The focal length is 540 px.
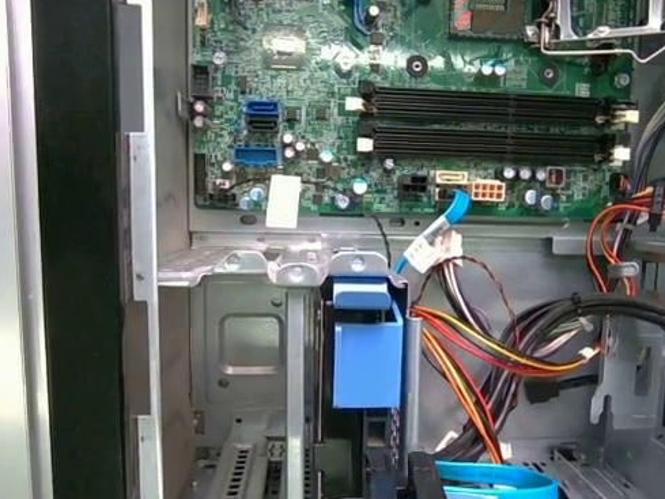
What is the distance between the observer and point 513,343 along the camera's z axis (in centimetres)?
27.3

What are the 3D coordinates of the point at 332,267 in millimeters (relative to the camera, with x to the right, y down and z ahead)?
(0, 5, 159)

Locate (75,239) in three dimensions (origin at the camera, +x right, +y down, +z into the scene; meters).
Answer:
(-0.065, -0.002, 0.139)

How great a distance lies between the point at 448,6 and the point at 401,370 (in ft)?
0.704

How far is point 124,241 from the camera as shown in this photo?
0.143 meters

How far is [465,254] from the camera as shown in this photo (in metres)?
0.313

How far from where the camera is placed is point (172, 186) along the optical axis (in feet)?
0.878

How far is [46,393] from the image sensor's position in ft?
0.463

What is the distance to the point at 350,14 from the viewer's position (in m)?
0.291

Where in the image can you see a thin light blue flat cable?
[501,487]

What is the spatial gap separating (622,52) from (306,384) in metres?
0.253

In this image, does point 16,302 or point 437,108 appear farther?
point 437,108

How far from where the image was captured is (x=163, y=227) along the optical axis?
0.843 feet

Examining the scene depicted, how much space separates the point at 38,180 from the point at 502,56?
0.811 ft

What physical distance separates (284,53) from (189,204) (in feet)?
0.314

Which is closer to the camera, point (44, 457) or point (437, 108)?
point (44, 457)

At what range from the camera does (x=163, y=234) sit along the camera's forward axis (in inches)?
10.14

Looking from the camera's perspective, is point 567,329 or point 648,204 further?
point 567,329
